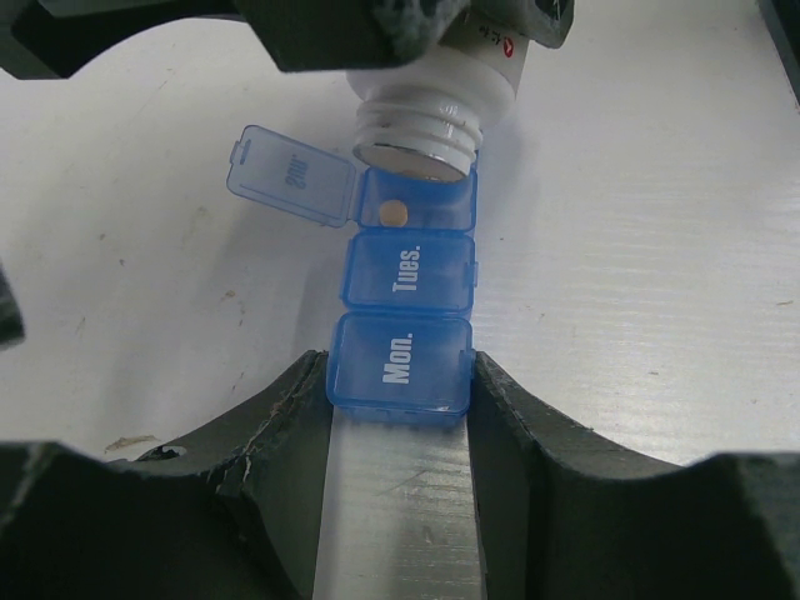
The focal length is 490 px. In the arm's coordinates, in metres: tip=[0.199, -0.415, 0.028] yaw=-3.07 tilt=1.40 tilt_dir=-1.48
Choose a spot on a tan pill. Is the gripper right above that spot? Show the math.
Tan pill: at (393, 209)
Spot straight below the gripper: (400, 364)
Gap right in the picture ≈ -0.002 m
Gap up in the picture ≈ 0.053 m
Picture right, in the arm's axes = (cos(yaw), sin(yaw)) = (cos(-3.07), sin(-3.07)) = (-0.997, -0.072)
Picture up, in the arm's axes = (-sin(yaw), cos(yaw)) = (0.072, -0.997)
Move = gap right × picture right + gap up × picture up = -0.002 × (-0.997, -0.072) + 0.053 × (0.072, -0.997) = (0.006, -0.053) m
Target = tip + move = (0.199, -0.415) + (0.006, -0.053) = (0.205, -0.468) m
Length of the move = √(0.006² + (-0.053)²) = 0.053 m
Lined up (within 0.02 m)? 0.053 ≥ 0.02, so no
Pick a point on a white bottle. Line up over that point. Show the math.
White bottle: at (426, 109)
Spot straight below the gripper: (400, 364)
Gap right in the picture ≈ 0.012 m
Gap up in the picture ≈ 0.049 m
Picture right, in the arm's axes = (cos(yaw), sin(yaw)) = (cos(-3.07), sin(-3.07)) = (-0.997, -0.072)
Picture up, in the arm's axes = (-sin(yaw), cos(yaw)) = (0.072, -0.997)
Move = gap right × picture right + gap up × picture up = 0.012 × (-0.997, -0.072) + 0.049 × (0.072, -0.997) = (-0.008, -0.050) m
Target = tip + move = (0.199, -0.415) + (-0.008, -0.050) = (0.191, -0.465) m
Length of the move = √((-0.008)² + (-0.050)²) = 0.051 m
Lined up already (within 0.02 m)? 0.051 ≥ 0.02, so no
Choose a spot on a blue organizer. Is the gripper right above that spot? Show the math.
Blue organizer: at (401, 361)
Spot straight below the gripper: (400, 364)
Gap right in the picture ≈ 0.003 m
Gap up in the picture ≈ -0.005 m
Picture right, in the arm's axes = (cos(yaw), sin(yaw)) = (cos(-3.07), sin(-3.07)) = (-0.997, -0.072)
Picture up, in the arm's axes = (-sin(yaw), cos(yaw)) = (0.072, -0.997)
Move = gap right × picture right + gap up × picture up = 0.003 × (-0.997, -0.072) + (-0.005) × (0.072, -0.997) = (-0.003, 0.005) m
Target = tip + move = (0.199, -0.415) + (-0.003, 0.005) = (0.196, -0.410) m
Length of the move = √((-0.003)² + 0.005²) = 0.006 m
Lined up (within 0.02 m)? 0.006 < 0.02, so yes
